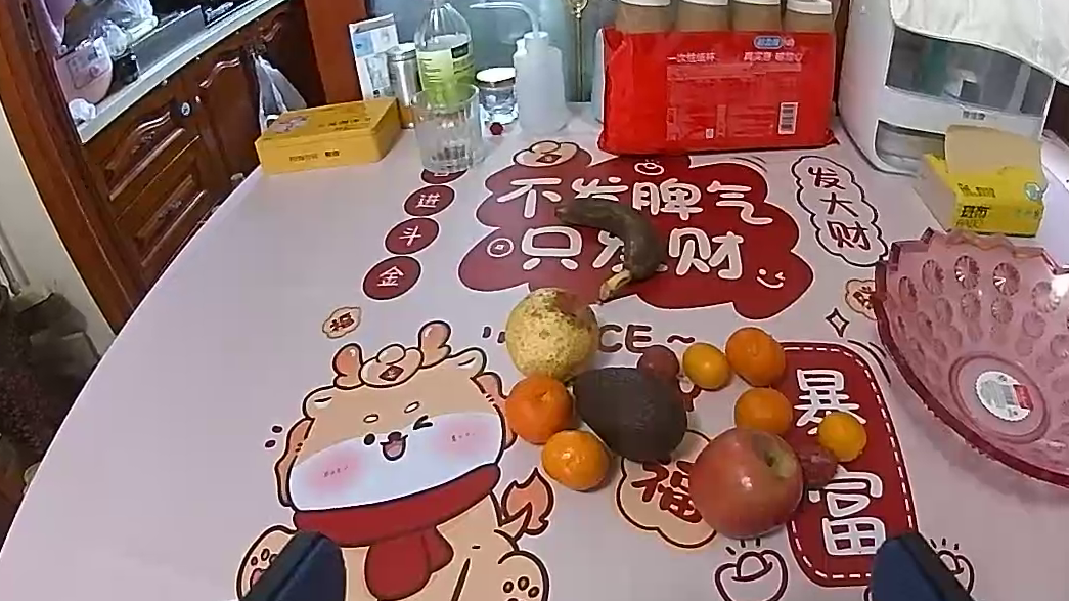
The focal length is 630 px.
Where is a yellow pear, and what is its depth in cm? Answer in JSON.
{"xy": [552, 334], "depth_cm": 43.0}
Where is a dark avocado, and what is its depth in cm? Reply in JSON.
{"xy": [630, 412], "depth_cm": 38.9}
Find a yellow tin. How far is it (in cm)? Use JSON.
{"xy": [327, 136], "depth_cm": 70.7}
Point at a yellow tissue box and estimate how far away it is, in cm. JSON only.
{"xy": [984, 191], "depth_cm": 57.4}
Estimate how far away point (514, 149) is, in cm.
73.5
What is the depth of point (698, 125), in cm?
68.3
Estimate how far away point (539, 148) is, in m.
0.73
